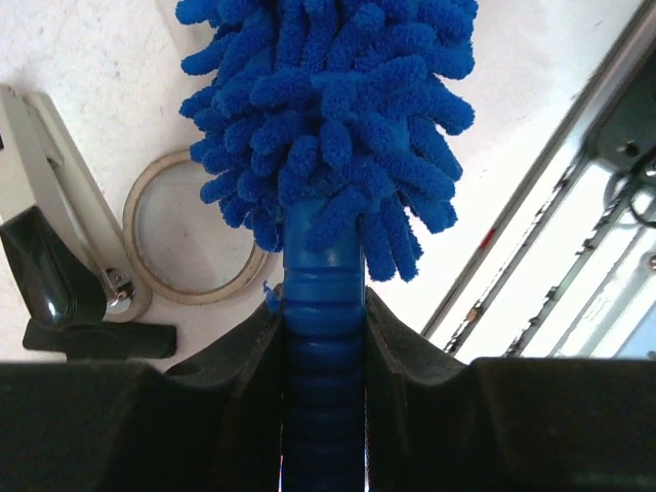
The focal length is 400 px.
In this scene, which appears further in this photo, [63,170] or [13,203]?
[63,170]

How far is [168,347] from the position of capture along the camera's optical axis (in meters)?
0.25

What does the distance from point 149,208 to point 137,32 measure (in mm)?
107

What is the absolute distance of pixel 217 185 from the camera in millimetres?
124

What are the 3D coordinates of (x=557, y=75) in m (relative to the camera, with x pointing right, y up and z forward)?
(0.124, 0.092, 0.216)

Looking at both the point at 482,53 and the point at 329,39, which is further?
the point at 482,53

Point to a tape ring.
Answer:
(196, 247)

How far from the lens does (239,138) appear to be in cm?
11.0

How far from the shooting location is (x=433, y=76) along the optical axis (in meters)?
0.11

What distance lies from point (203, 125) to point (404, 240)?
68 millimetres

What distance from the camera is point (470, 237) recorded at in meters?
0.23

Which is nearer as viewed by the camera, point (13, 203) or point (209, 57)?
point (209, 57)

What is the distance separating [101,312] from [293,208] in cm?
15.8

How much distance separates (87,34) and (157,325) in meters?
0.19

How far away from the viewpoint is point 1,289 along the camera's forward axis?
0.27 meters

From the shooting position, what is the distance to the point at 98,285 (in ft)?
0.71

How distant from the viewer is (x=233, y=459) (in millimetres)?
62

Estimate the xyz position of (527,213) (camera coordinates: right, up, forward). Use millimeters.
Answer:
(111, 18, 224)
